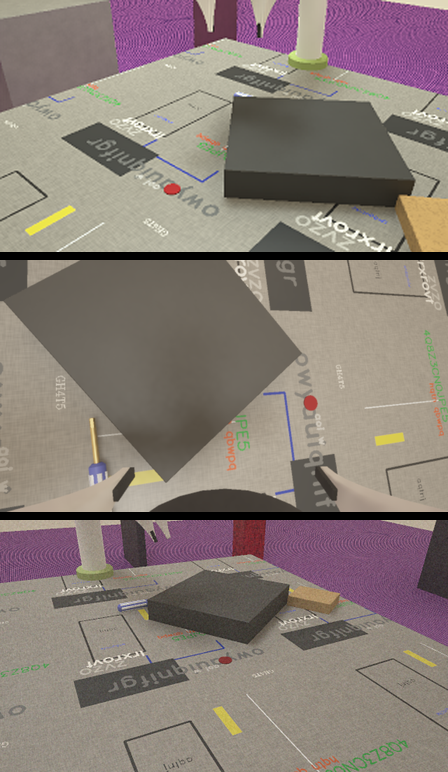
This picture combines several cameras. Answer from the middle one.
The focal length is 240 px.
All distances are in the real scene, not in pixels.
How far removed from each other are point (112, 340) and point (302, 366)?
24.4 cm

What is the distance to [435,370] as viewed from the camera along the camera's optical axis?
0.404 meters

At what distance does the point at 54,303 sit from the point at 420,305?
546 millimetres

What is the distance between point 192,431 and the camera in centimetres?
23.8

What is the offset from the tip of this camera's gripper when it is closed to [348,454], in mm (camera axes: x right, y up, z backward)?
(173, -49, -204)

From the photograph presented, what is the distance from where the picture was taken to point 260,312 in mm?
281

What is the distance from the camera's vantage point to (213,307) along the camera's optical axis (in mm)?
266

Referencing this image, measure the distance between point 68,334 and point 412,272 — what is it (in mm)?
549

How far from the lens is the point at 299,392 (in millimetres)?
328

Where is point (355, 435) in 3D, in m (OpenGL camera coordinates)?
(0.188, -0.071, -0.341)

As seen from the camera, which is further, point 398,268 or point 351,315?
point 398,268

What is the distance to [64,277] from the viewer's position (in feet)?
0.751

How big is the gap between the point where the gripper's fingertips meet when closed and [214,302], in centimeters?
19.7

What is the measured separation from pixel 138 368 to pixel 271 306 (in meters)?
0.207

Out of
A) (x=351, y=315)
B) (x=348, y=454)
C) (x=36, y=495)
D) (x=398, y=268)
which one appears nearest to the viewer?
(x=36, y=495)

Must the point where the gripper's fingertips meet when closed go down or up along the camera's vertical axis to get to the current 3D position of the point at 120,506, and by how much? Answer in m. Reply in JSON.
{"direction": "down", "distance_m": 0.080}

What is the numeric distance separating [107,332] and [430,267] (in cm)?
56.9

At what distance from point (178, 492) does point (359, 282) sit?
16.35 inches

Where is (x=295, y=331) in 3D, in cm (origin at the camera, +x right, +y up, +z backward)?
(10.3, 7.8, -34.1)

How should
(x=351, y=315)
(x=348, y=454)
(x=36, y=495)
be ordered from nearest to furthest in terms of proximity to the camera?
(x=36, y=495) < (x=348, y=454) < (x=351, y=315)

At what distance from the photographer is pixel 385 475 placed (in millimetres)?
344

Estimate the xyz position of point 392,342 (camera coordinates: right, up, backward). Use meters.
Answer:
(0.275, 0.071, -0.388)

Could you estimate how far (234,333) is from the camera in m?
0.268

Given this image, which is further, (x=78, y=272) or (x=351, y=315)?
(x=351, y=315)

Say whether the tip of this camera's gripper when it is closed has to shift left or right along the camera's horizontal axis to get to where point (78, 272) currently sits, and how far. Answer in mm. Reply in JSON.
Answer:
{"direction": "left", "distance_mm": 143}

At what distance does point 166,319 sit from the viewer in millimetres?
250

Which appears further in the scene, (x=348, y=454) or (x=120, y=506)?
(x=348, y=454)
